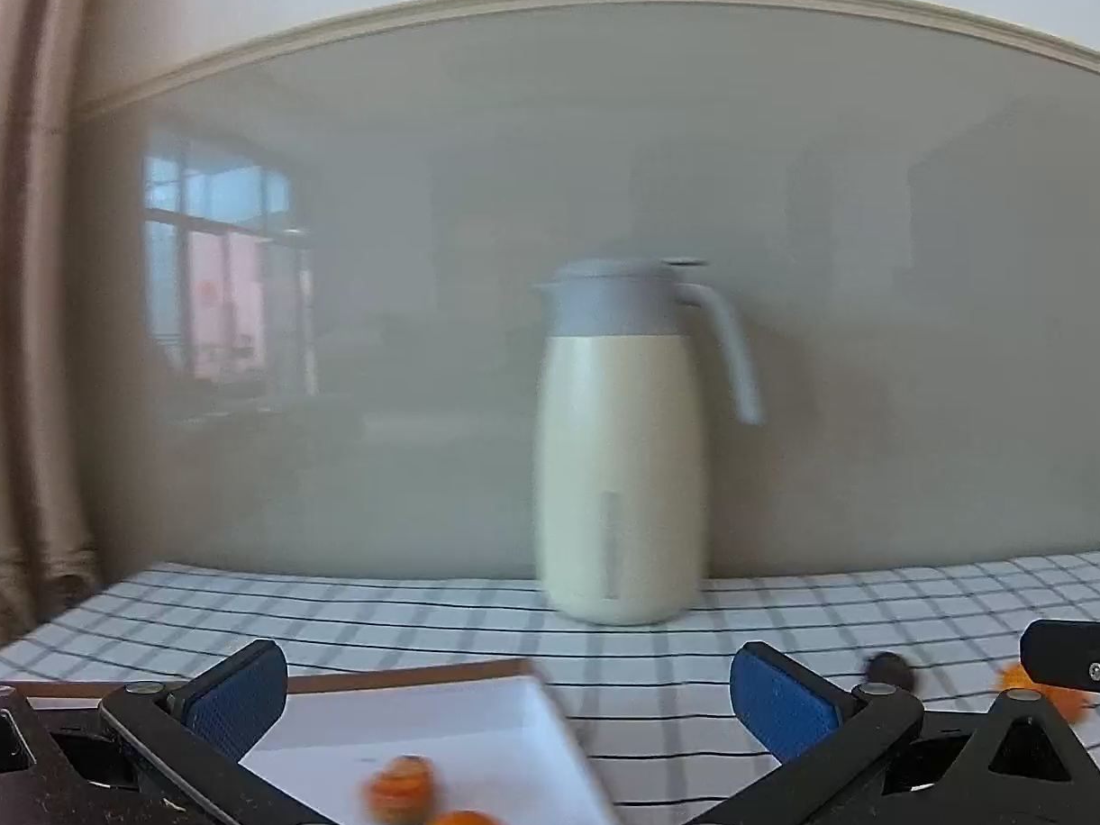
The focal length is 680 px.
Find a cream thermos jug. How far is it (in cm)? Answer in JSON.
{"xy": [620, 413], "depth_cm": 47.1}
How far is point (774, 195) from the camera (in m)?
0.53
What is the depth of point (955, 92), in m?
0.47
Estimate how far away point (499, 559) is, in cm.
62.2
